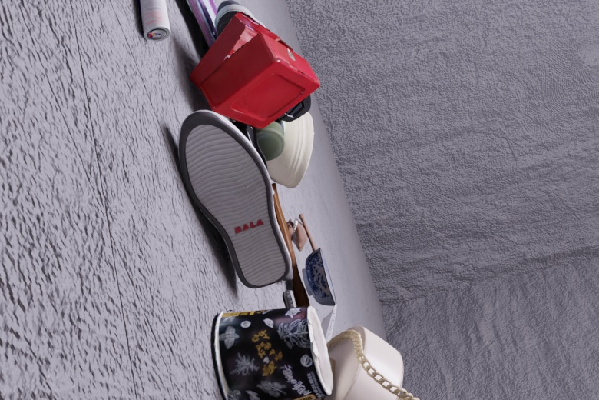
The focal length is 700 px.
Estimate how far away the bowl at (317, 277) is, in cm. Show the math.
Opposite edges: (313, 250), (330, 306)
Real size across the line of sight: about 11.0 cm
Apparent size = sqrt((330 - 313)^2 + (306 - 250)^2) = 59 px
Depth = focal length * real size / apparent size = 700 * 11.0 / 59 = 130.5 cm
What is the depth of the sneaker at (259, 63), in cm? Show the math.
Opposite edges: (220, 4), (318, 87)
Real size across the line of sight: about 21.4 cm
Apparent size = sqrt((318 - 220)^2 + (87 - 4)^2) = 128 px
Depth = focal length * real size / apparent size = 700 * 21.4 / 128 = 117.0 cm
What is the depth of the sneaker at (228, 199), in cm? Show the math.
Opposite edges: (198, 110), (268, 284)
Real size across the line of sight: about 24.4 cm
Apparent size = sqrt((268 - 198)^2 + (284 - 110)^2) = 188 px
Depth = focal length * real size / apparent size = 700 * 24.4 / 188 = 90.9 cm
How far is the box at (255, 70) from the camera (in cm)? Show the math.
Opposite edges: (219, 34), (304, 100)
Real size across the line of sight: about 15.7 cm
Apparent size = sqrt((304 - 219)^2 + (100 - 34)^2) = 108 px
Depth = focal length * real size / apparent size = 700 * 15.7 / 108 = 101.8 cm
